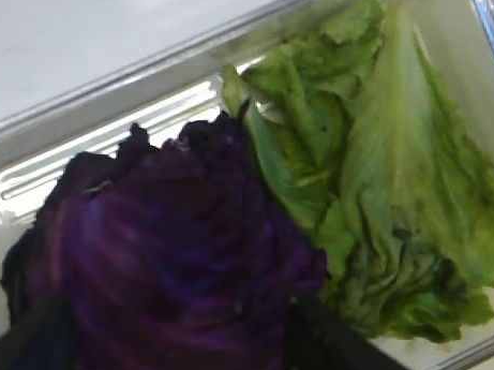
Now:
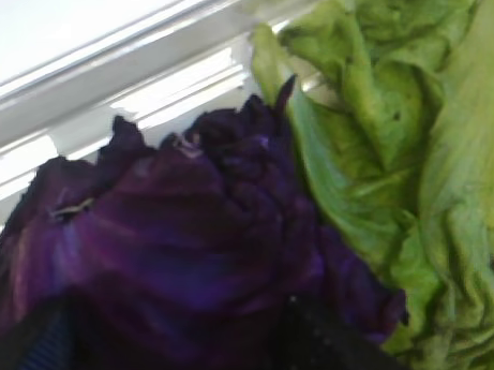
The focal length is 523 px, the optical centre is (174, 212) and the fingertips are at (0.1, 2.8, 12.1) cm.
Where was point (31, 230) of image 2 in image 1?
[65, 204]
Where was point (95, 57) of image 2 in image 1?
[115, 81]
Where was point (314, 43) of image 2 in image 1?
[265, 79]
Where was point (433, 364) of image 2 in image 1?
[353, 301]
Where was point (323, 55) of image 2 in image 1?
[271, 86]
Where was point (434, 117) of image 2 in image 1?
[349, 129]
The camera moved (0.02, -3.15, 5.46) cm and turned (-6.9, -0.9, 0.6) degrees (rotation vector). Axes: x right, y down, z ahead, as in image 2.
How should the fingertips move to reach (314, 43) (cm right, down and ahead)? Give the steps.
Match in image 1: (265, 79)
Lens distortion: small
Without the rotation = (265, 79) rotated by (6.9, 0.9, -0.6) degrees = (275, 8)
Shift in x = 275 - 314 = -39 px
Pixels from centre = 275 - 174 = 101 px
Depth = (focal length * move right - pixels from centre * move ahead) / shift = (523 * 0.02 - 101 * 5.46) / (-39) = (10.46 - 551.46) / (-39) = -541 / (-39) = 13.9 cm
Right of the camera = (x - centre x) * depth / focal length = (314 - 174) * 13.9 / 523 = 3.7 cm
Down from the camera = (y - centre y) * depth / focal length = (43 - 212) * 13.9 / 523 = -4.5 cm
From the fingertips = (right, down, depth) - fingertips = (3.7, -4.5, 13.9) - (0.1, 2.8, 12.1) = (3.6, -7.3, 1.8) cm
Would the fingertips close on that exact spot? no
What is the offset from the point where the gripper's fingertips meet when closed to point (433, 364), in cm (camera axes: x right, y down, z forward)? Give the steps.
Match in image 1: (353, 301)
Lens distortion: small
Without the rotation = (353, 301) rotated by (6.9, 0.9, -0.6) degrees = (360, 236)
Shift in y = 236 - 364 = -128 px
Pixels from centre = 236 - 212 = 24 px
Depth = (focal length * move down - pixels from centre * move ahead) / shift = (523 * (-3.15) - 24 * 5.46) / (-128) = (-1647.45 - 131.04) / (-128) = -1778.49 / (-128) = 13.9 cm
Right of the camera = (x - centre x) * depth / focal length = (433 - 174) * 13.9 / 523 = 6.9 cm
Down from the camera = (y - centre y) * depth / focal length = (364 - 212) * 13.9 / 523 = 4.0 cm
From the fingertips = (right, down, depth) - fingertips = (6.9, 4.0, 13.9) - (0.1, 2.8, 12.1) = (6.8, 1.2, 1.8) cm
Would the fingertips close on that exact spot? no
